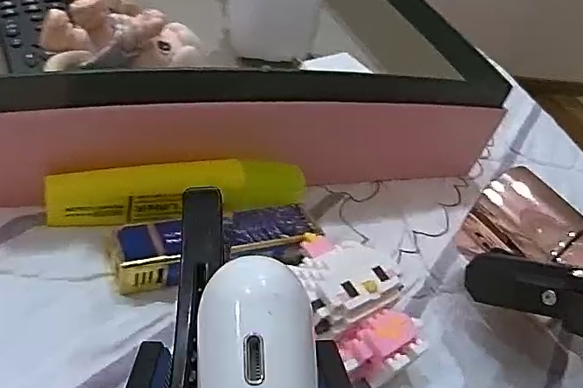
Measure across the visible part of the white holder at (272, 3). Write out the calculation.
Physical span ≈ 5.2 cm
Edge pixels: (227, 3), (320, 20)
Span in pixels = sqrt((320 - 227)^2 + (20 - 3)^2) = 95 px
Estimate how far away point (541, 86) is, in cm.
214.9
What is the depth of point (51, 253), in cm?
18.6
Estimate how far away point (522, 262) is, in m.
0.17
